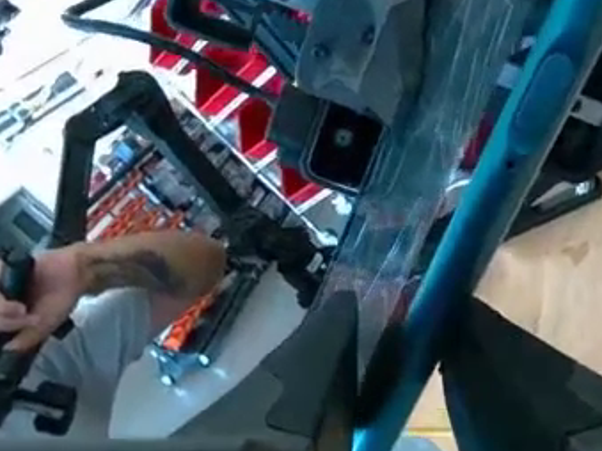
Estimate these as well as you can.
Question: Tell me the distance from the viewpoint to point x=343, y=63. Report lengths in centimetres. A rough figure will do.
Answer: ~19 centimetres.

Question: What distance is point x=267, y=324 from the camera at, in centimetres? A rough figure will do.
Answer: ~352 centimetres.

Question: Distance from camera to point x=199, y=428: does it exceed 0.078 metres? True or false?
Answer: False.

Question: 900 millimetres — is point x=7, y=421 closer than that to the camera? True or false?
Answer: True.

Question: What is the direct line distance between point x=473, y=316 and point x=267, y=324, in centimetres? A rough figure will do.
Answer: ~349 centimetres.

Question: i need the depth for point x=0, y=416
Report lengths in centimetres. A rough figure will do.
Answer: ~59 centimetres.

